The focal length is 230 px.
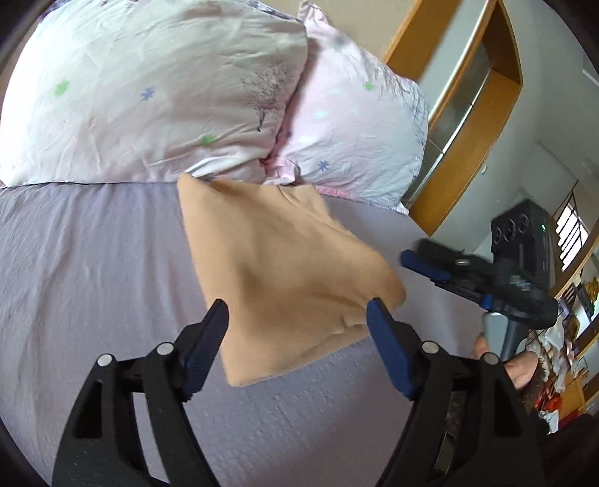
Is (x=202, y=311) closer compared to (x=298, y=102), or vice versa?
(x=202, y=311)

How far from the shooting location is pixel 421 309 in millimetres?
331

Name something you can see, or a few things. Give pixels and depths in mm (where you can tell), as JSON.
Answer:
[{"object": "bed", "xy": [93, 262]}, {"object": "pillows", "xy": [157, 93], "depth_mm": 202}]

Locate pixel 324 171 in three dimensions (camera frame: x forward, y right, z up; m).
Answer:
(0.453, 0.053, 0.149)

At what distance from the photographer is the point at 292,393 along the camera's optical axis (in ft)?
0.53

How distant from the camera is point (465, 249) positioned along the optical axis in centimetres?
197.7

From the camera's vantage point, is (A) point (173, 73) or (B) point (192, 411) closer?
(B) point (192, 411)

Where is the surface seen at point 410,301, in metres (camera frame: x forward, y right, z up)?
(0.336, 0.183, -0.093)

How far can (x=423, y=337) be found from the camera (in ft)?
0.92

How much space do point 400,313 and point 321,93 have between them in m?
0.41

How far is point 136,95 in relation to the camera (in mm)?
186

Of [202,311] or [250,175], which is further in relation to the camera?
[250,175]

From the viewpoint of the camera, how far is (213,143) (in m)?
0.30

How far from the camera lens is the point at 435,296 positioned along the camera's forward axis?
15.22 inches

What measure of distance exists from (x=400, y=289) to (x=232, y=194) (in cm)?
22.9

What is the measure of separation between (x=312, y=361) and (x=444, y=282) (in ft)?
0.54

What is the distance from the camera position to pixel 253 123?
330mm

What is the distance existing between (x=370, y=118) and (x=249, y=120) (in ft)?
0.81
